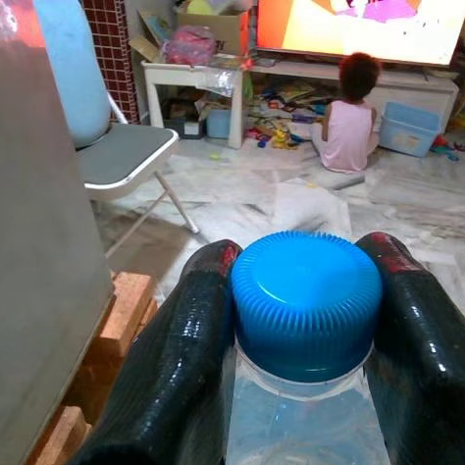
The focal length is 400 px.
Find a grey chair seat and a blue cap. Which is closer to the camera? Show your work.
Grey chair seat: pixel (104, 164), depth ≈ 104.1 cm
Blue cap: pixel (307, 289), depth ≈ 7.1 cm
Comparison: 7.1 < 104.1
Answer: blue cap
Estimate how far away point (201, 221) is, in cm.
151.4
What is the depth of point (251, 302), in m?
0.070
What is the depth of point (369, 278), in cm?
7.4
